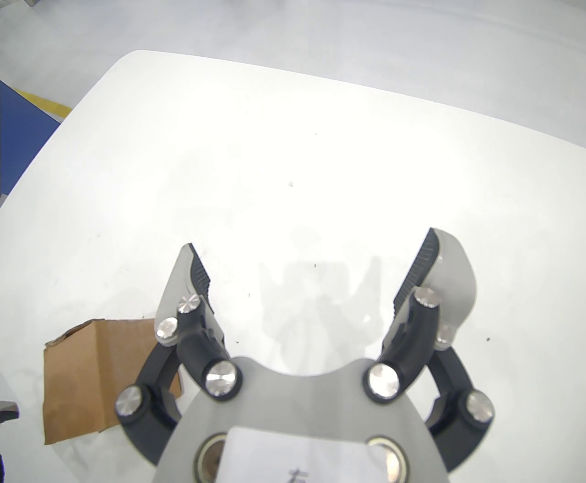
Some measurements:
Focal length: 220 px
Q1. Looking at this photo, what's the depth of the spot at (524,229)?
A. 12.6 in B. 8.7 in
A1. B. 8.7 in

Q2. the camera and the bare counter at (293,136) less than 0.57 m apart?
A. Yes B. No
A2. A. Yes

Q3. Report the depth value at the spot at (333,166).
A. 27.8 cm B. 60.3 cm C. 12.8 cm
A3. A. 27.8 cm

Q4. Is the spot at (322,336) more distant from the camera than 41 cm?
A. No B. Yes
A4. A. No

